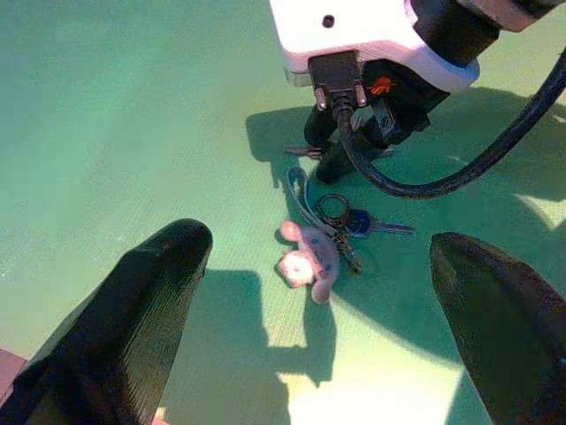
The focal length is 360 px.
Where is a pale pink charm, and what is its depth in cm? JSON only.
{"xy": [315, 263], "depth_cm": 21.6}
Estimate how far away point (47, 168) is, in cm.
27.7
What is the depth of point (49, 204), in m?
0.262
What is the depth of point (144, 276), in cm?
6.9
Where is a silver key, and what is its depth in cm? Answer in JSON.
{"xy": [360, 225], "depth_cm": 23.4}
